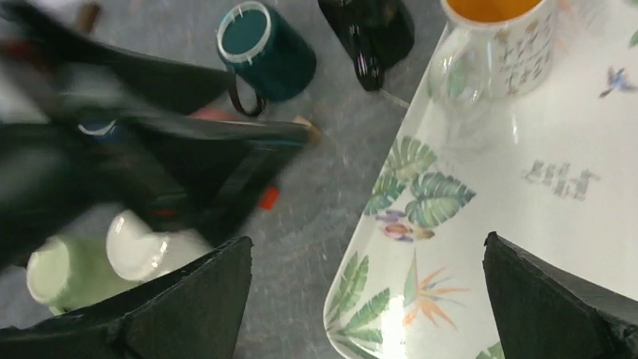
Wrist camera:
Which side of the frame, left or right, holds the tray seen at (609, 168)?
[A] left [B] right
B
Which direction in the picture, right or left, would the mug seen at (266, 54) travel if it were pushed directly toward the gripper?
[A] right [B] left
A
